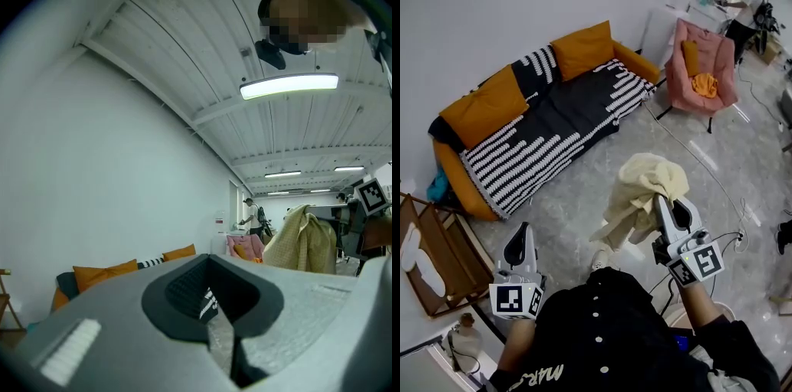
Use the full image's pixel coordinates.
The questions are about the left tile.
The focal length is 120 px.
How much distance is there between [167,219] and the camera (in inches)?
57.45

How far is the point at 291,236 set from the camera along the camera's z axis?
0.671ft

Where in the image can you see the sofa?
(106,274)

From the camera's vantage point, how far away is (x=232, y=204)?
399.6cm

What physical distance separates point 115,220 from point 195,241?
1277 millimetres

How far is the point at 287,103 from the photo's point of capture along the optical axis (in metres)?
1.215

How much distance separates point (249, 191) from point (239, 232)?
298.0 centimetres

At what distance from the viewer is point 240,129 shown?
2.034 metres

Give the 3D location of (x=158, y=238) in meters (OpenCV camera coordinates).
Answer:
(-0.444, 0.500, 1.308)

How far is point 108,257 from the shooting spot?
814 mm

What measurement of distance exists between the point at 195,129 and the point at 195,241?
195.8 centimetres

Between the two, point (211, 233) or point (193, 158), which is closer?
point (193, 158)

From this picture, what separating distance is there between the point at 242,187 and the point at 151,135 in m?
4.473

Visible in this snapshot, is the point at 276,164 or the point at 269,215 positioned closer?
the point at 276,164

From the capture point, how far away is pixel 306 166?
2.890 m

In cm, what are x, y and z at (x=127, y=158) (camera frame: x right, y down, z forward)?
(-70.1, -38.8, 109.2)

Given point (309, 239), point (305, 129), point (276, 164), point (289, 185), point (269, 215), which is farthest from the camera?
point (269, 215)

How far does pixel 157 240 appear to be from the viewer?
4.222ft

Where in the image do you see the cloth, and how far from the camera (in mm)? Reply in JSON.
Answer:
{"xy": [306, 240], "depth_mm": 176}
